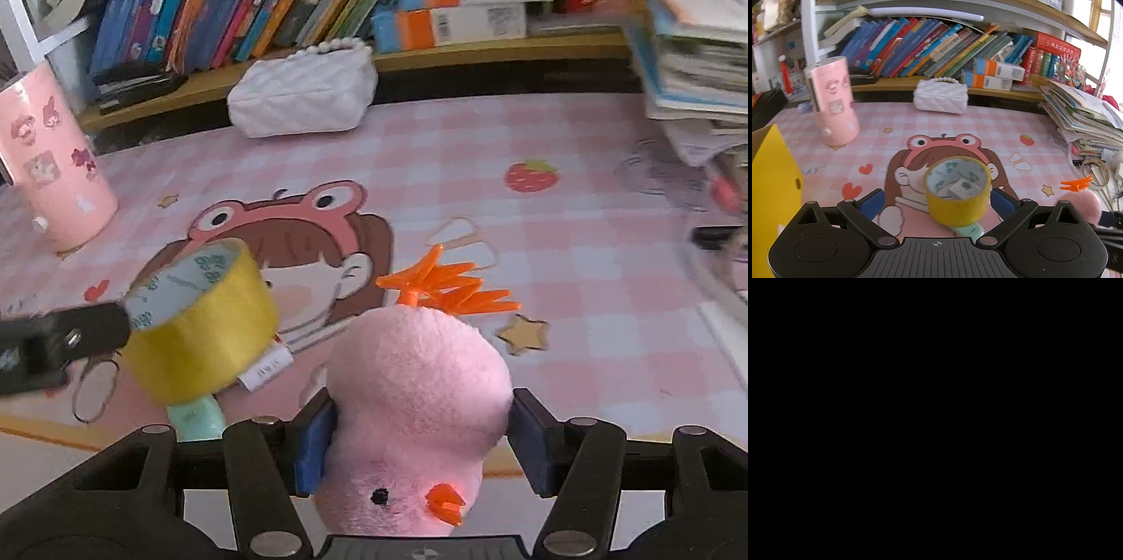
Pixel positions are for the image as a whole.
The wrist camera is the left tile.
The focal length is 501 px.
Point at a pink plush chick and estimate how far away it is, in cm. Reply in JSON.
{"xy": [417, 398], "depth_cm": 11.3}
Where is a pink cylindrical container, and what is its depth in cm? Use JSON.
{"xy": [49, 165], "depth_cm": 32.5}
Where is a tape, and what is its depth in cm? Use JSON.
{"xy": [206, 331], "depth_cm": 21.1}
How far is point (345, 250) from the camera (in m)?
0.312
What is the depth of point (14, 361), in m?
0.090
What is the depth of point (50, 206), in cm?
34.2
